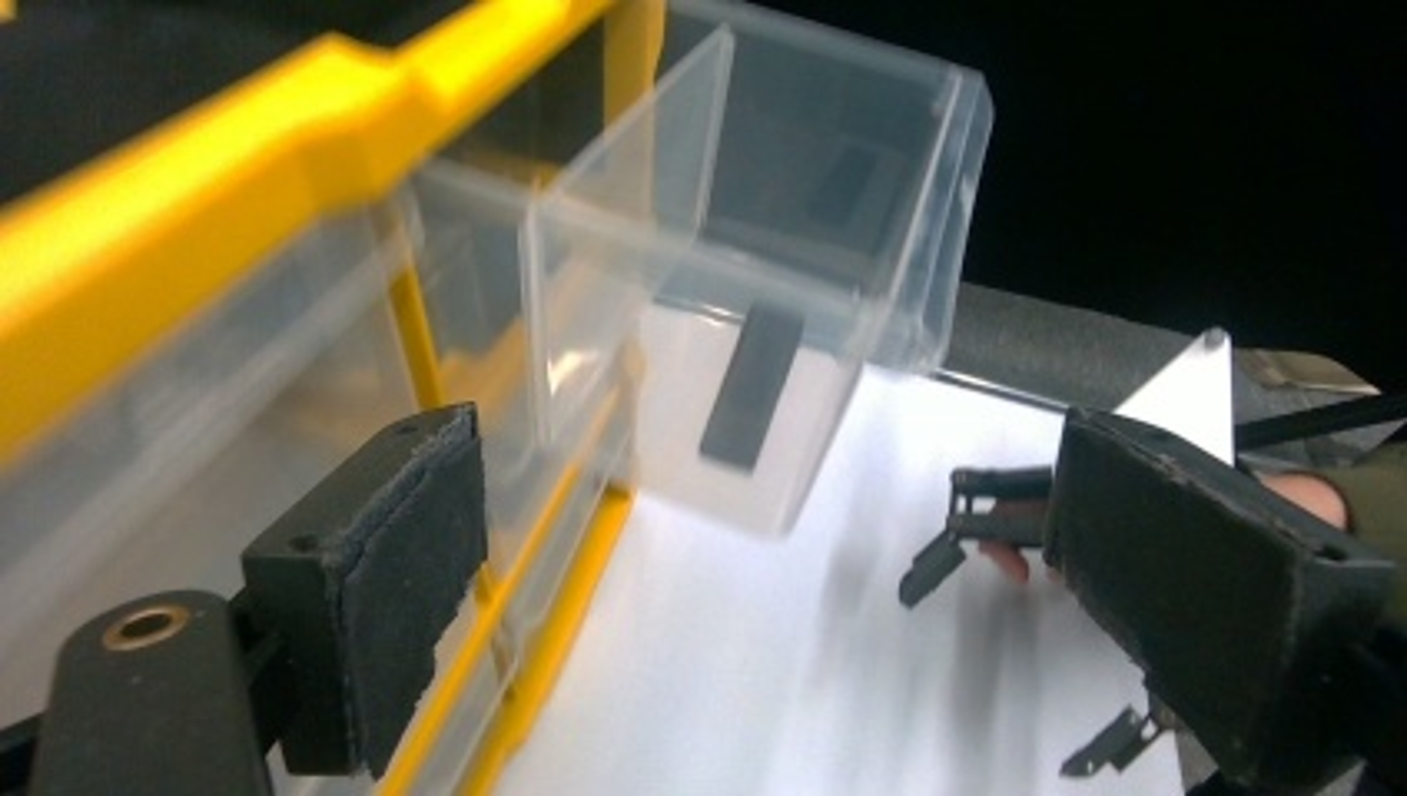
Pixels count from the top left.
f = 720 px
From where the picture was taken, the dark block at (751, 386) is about sixteen centimetres away.
